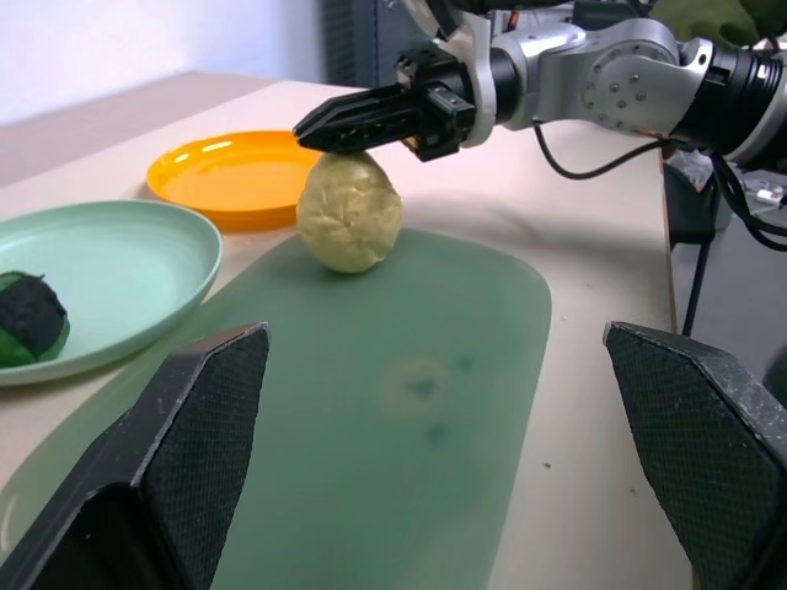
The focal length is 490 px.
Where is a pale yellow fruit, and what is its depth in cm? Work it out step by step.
Location: (351, 210)
Opposite edges: (349, 155), (349, 273)
Size in pixels = 273 − 155 = 118 px
Physical size ≈ 7.9 cm
Depth = focal length × physical size / size in pixels = 490 × 7.9 / 118 = 32.8 cm
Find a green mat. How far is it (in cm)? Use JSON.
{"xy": [406, 406], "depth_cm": 24.9}
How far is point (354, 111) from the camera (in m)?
0.30
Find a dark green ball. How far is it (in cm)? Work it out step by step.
Location: (28, 318)
Opposite edges: (35, 275), (35, 363)
Size in pixels = 363 − 275 = 88 px
Physical size ≈ 4.8 cm
Depth = focal length × physical size / size in pixels = 490 × 4.8 / 88 = 26.7 cm
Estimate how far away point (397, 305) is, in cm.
31.5
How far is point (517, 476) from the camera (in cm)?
21.8
